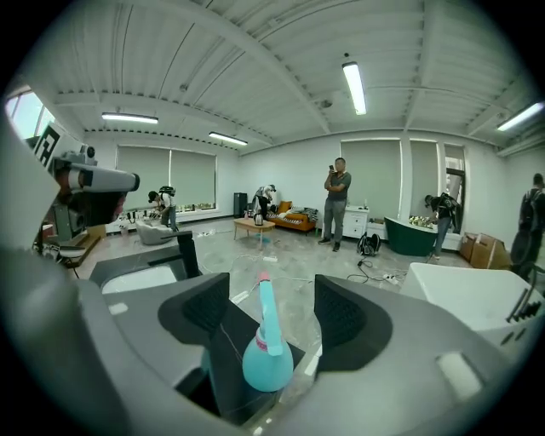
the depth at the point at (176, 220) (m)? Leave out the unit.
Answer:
3.905
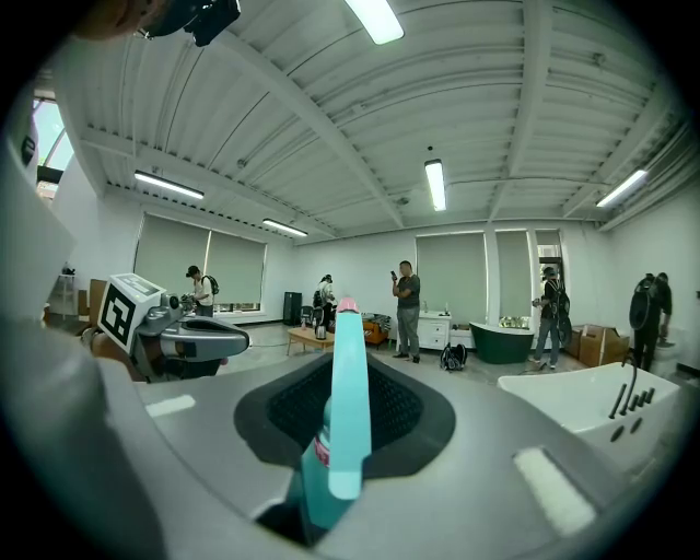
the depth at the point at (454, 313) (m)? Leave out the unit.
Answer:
3.223
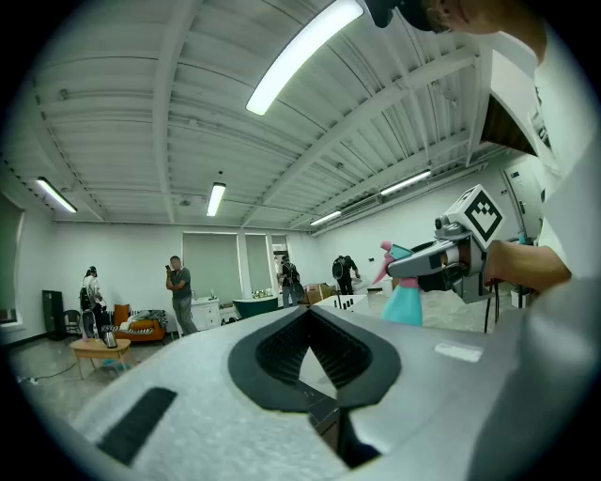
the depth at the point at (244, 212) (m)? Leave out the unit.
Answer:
3.732
